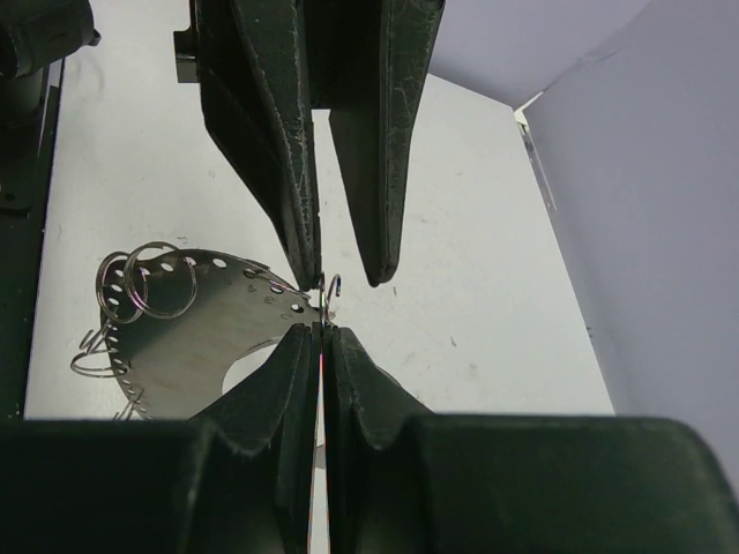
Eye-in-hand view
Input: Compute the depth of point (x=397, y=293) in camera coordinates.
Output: Looks like 566 millimetres.
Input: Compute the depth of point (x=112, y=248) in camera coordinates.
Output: Looks like 394 millimetres.
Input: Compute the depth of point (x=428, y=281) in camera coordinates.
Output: Looks like 605 millimetres.
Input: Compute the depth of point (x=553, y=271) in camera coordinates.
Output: Looks like 773 millimetres.
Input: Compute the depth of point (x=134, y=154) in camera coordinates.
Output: Looks like 442 millimetres.
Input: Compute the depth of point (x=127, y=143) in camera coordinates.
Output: Looks like 442 millimetres.
